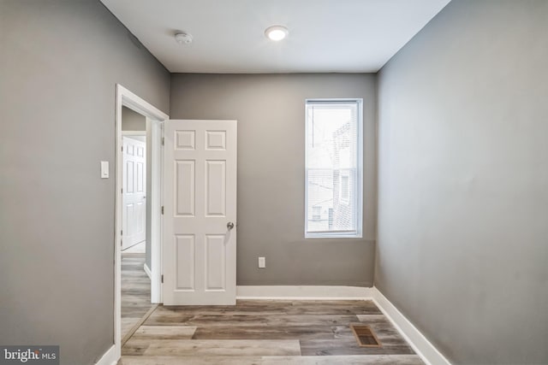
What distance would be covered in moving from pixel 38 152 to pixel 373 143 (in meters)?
2.92

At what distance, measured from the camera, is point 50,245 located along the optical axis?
132cm

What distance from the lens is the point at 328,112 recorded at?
2982mm

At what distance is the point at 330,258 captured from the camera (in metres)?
2.91

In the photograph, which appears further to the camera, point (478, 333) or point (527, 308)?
point (478, 333)

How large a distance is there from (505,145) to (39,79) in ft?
8.01

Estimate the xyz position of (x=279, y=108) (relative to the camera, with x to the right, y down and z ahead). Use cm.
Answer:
(7, -87, 288)

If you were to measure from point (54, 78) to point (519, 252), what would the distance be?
2595 millimetres

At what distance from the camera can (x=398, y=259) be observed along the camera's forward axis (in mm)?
2367

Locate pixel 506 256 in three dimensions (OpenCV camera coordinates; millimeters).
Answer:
(1213, 384, 1274)

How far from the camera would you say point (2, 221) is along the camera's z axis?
1.09 meters

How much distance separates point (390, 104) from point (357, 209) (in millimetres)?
1236

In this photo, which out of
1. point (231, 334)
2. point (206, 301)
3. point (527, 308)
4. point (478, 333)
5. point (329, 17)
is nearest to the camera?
point (527, 308)

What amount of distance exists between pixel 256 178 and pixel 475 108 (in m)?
2.05

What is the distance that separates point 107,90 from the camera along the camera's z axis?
1.77 meters

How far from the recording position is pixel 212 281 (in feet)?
8.96

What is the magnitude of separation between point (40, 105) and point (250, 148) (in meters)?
1.87

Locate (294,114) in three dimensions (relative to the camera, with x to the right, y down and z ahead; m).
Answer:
(0.24, -0.81, 2.89)

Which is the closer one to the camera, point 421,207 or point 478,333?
point 478,333

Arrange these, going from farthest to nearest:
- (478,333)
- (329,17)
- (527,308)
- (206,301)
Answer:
(206,301) > (329,17) > (478,333) > (527,308)

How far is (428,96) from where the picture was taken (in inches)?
75.3

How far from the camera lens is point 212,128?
2.73 metres
